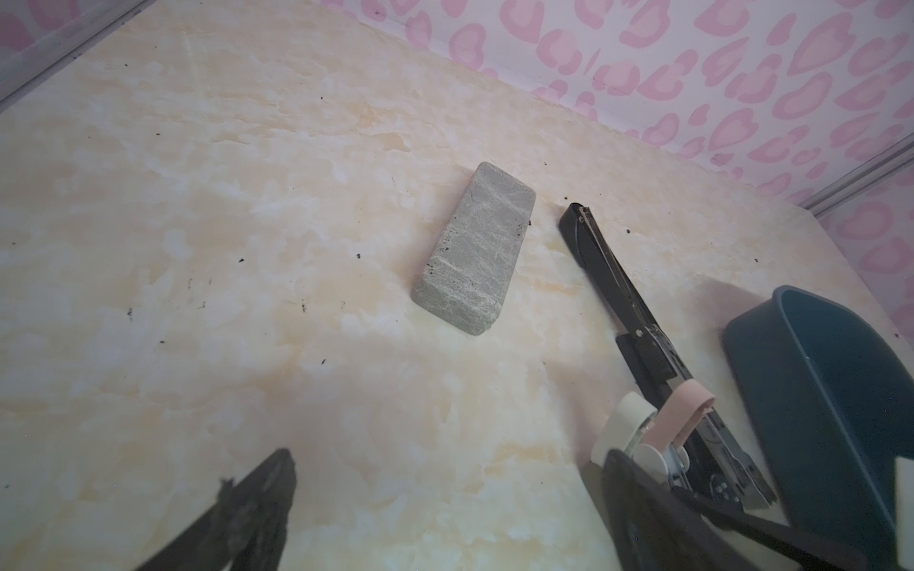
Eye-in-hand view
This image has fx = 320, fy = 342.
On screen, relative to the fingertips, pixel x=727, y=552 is lower.
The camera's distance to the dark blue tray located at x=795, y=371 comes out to 28cm.
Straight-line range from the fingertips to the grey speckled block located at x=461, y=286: 15cm.
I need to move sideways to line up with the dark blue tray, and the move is 31cm to the right.
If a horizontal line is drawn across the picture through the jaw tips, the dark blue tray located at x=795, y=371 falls above it.
